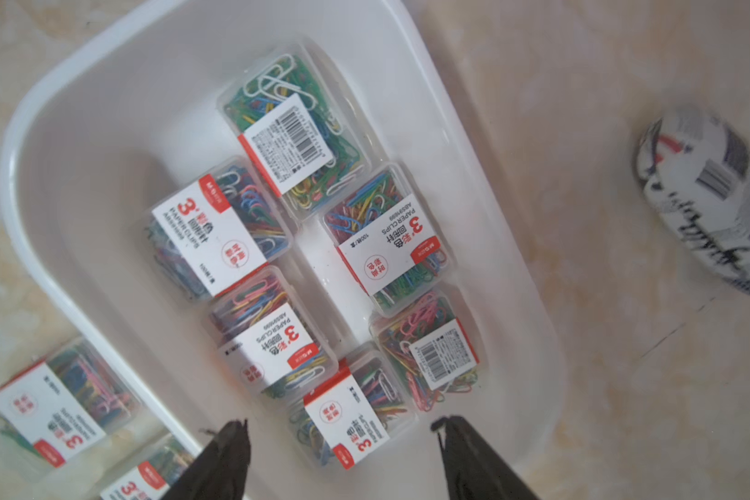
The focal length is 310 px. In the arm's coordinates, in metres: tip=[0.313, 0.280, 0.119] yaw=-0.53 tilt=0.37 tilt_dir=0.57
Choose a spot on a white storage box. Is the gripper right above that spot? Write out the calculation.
White storage box: pixel (42, 238)
Where the gripper would land: (318, 343)
Offset right in the image ≈ -0.109 m
Offset up in the image ≈ 0.058 m
Image right, in the arm's axes = (cos(yaw), sin(yaw)) = (cos(-0.53), sin(-0.53)) = (0.863, -0.506)
Image up, in the arm's axes = (-sin(yaw), cos(yaw)) = (0.506, 0.863)
Move = offset right * image right + offset up * image up = -0.109 * (0.863, -0.506) + 0.058 * (0.506, 0.863) = (-0.065, 0.105) m
Goal = tip + move = (0.313, 0.280) + (-0.065, 0.105) = (0.248, 0.385) m
Length of the move = sqrt((-0.065)^2 + 0.105^2) = 0.123 m
Lined up (within 0.02 m)? 0.123 >= 0.02, so no
